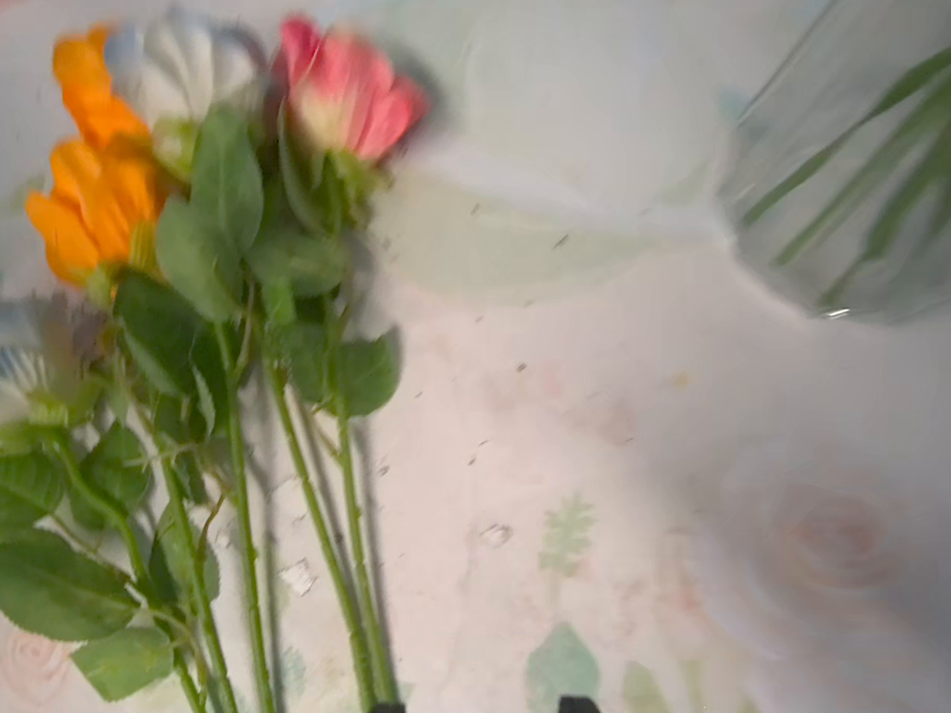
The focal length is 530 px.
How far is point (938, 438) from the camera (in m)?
0.227
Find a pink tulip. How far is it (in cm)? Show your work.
Location: (353, 107)
Edges: (299, 128), (373, 46)
Span in the image = √((373 - 299)² + (128 - 46)²) = 110 px
Actual span ≈ 4.6 cm
Distance = focal length × actual span / span in the image = 530 × 4.6 / 110 = 22.2 cm
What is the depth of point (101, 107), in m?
0.223
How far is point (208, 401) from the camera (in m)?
0.237
